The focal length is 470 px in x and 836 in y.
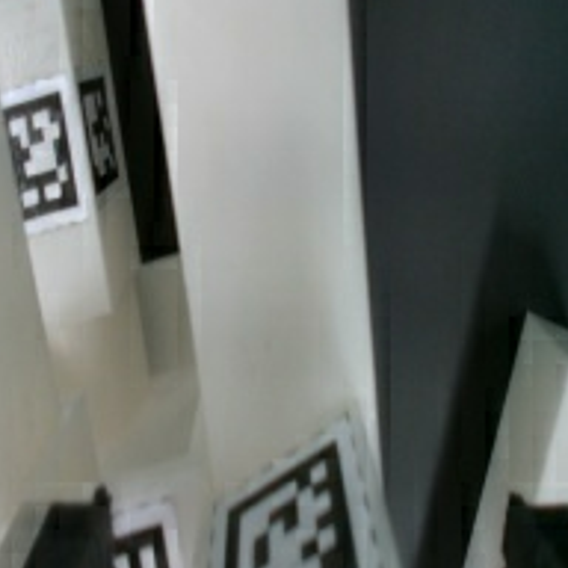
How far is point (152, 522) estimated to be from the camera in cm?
8.5

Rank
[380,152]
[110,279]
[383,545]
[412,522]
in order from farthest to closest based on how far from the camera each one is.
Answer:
[412,522]
[380,152]
[110,279]
[383,545]

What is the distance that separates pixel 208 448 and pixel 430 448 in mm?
137

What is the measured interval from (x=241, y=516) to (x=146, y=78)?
11.9 cm

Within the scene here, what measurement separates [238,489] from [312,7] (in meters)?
0.047

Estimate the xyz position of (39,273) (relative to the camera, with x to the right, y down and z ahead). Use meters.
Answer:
(-0.078, -0.002, 0.148)

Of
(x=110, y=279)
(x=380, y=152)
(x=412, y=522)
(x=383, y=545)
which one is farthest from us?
(x=412, y=522)

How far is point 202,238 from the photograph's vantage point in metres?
0.076

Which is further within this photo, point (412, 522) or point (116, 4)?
point (412, 522)

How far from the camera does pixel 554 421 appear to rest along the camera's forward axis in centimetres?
16.3

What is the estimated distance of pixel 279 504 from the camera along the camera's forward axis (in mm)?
75

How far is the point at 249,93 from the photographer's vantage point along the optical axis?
0.073 metres

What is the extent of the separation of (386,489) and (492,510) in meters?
0.042

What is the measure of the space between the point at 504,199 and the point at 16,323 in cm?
16.4

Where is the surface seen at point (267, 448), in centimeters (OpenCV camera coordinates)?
(-0.3, 1.6, 8.2)

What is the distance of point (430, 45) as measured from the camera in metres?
0.170

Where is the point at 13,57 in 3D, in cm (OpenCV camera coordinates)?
(-8.0, -3.8, 13.8)

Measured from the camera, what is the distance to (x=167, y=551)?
85 millimetres

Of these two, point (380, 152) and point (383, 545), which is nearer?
point (383, 545)

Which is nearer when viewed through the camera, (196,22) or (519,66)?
(196,22)

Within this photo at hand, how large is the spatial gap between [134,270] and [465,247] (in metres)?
0.126

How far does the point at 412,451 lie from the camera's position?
196mm

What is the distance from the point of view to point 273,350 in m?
0.080
